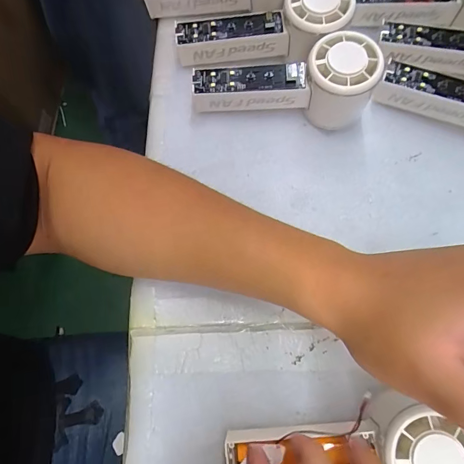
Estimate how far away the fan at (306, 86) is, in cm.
30.1
